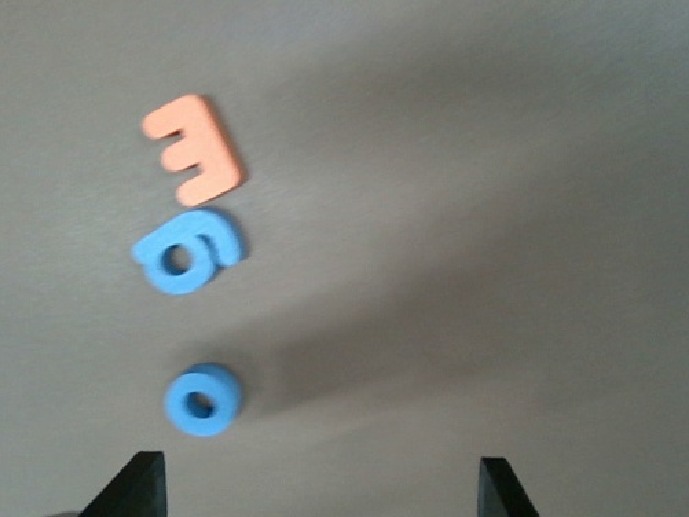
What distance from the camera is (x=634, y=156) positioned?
16.7 centimetres

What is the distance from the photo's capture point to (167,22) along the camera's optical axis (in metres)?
0.170

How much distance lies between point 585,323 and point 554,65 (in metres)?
0.085

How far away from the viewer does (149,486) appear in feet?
0.454

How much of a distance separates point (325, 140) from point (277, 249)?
39 millimetres

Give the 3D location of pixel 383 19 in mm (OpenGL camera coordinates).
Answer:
(12, 73, -165)

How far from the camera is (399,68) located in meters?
0.167

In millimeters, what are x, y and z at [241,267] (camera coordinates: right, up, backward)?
(-35, -3, -184)

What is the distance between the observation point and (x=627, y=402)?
0.600 feet

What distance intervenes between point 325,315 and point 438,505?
0.281ft

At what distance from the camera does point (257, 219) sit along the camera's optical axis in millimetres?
180

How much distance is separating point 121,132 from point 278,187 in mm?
55

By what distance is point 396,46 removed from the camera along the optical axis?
16.6 cm

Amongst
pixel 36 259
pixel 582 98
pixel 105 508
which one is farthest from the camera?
pixel 36 259

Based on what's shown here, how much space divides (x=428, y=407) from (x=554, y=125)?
0.104 meters

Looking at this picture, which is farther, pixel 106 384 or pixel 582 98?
pixel 106 384

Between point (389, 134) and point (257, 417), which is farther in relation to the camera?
point (257, 417)

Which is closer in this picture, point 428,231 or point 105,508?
point 105,508

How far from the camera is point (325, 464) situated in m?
0.197

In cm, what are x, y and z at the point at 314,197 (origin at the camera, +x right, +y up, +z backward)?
(-1.0, 2.0, -17.7)

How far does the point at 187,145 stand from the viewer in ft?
0.560

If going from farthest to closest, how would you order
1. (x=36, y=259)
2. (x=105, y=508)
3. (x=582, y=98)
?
(x=36, y=259)
(x=582, y=98)
(x=105, y=508)

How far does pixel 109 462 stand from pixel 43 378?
0.041 meters
